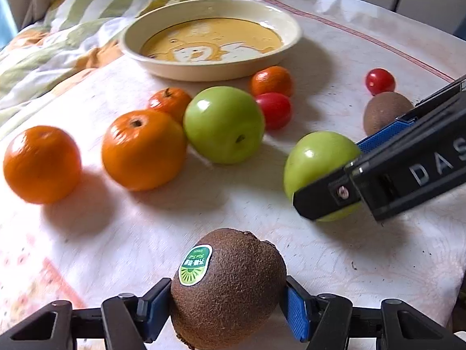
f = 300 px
The scene depth at the green apple @ column 223, row 122 is 7.0 inches.
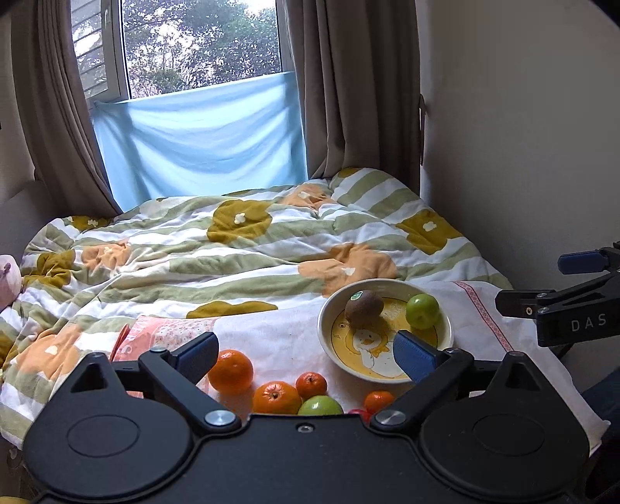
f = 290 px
The scene depth at the orange @ column 231, row 375 is 13.3 inches.
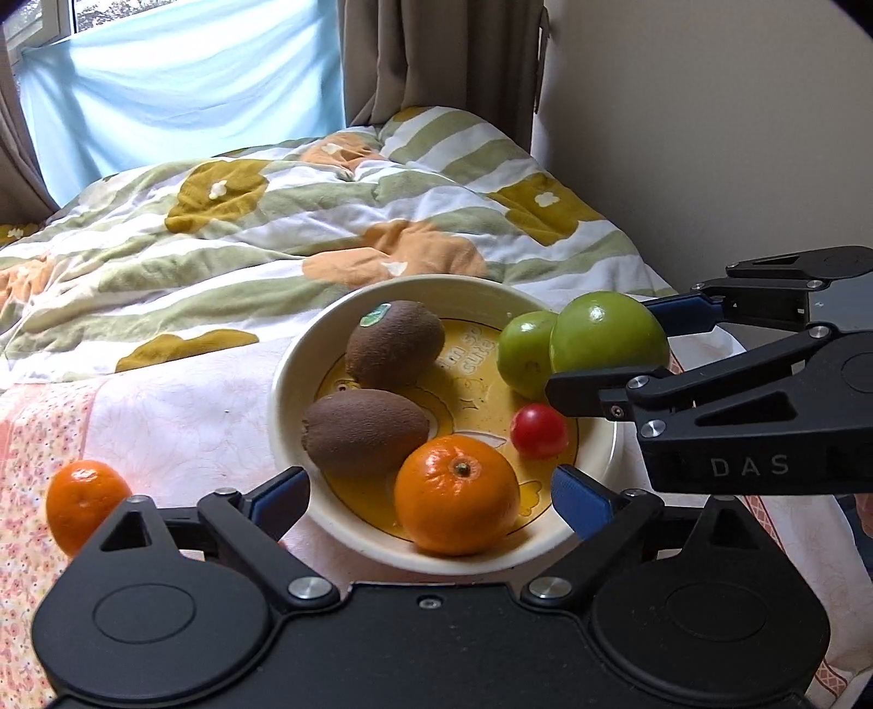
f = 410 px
The scene depth at the mid-sized orange @ column 95, row 491 is 6.2 inches.
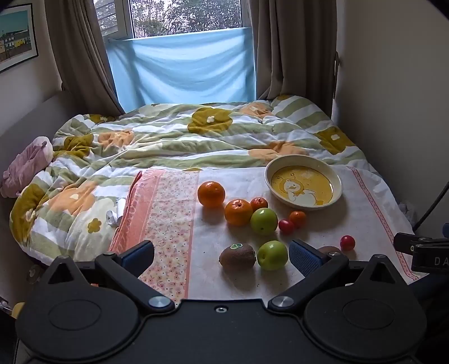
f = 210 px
The scene depth at the green apple @ column 272, row 254 is 13.0 inches.
